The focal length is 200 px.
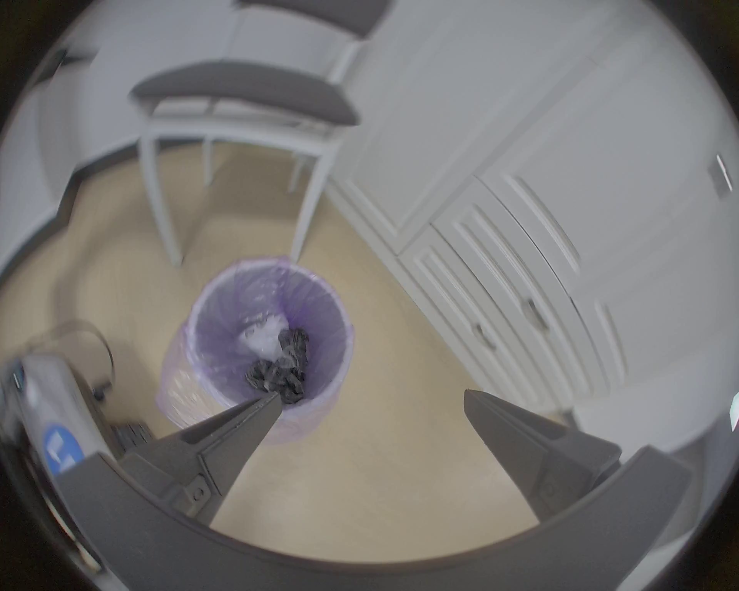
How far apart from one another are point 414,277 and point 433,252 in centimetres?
12.5

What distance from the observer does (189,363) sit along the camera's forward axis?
185 millimetres

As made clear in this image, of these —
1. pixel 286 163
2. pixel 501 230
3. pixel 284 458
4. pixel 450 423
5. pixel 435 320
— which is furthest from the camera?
pixel 286 163

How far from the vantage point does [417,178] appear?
52.2 cm

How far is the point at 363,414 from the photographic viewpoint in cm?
46.9

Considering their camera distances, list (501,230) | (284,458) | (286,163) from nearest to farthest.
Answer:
1. (284,458)
2. (501,230)
3. (286,163)

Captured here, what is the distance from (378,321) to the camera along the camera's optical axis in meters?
0.63

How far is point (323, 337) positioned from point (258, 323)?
5.12 inches

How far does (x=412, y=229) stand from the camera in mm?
613

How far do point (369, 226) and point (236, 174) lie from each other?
0.61 meters

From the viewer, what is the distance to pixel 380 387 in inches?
20.79

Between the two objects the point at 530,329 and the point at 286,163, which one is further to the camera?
the point at 286,163

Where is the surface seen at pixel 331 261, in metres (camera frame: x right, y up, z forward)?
(-0.128, 0.117, 0.667)

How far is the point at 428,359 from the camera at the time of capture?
0.65 m

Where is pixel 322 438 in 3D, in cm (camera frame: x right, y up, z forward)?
(-10.8, -33.1, 40.0)

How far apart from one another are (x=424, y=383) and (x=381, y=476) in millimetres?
302

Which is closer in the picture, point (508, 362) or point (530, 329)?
point (530, 329)

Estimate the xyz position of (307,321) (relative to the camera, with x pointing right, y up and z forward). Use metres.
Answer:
(-0.113, -0.046, 0.356)

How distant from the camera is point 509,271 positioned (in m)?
0.46

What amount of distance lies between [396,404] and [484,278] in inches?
17.09

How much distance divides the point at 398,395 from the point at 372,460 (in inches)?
7.56

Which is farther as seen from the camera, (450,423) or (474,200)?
(450,423)

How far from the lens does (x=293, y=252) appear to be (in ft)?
1.75
